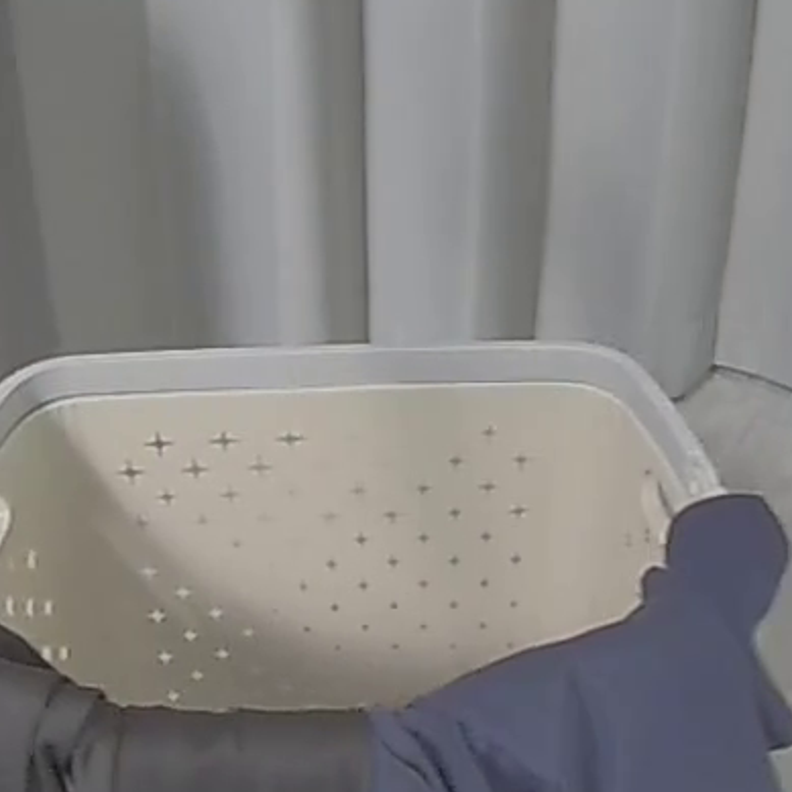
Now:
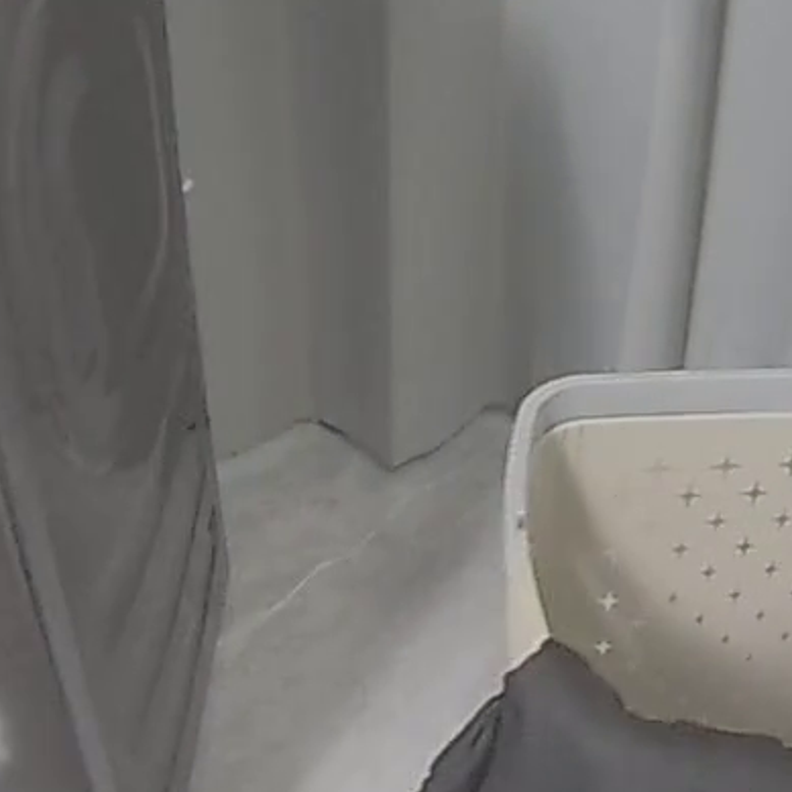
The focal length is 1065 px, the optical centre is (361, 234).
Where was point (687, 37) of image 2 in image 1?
[305, 34]
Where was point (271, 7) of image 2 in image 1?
out of view
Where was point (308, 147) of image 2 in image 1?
out of view
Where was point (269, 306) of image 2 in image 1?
out of view
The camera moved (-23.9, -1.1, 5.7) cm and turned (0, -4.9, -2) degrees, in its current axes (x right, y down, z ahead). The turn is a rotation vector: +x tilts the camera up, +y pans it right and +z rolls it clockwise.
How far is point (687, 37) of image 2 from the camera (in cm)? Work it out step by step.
Same point in image 1: (305, 34)
Lens distortion: too large to triangulate
Depth ≈ 87.3 cm
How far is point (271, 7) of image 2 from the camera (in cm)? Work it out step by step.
Same point in image 1: out of view, so can't triangulate
Depth ≈ 93.3 cm
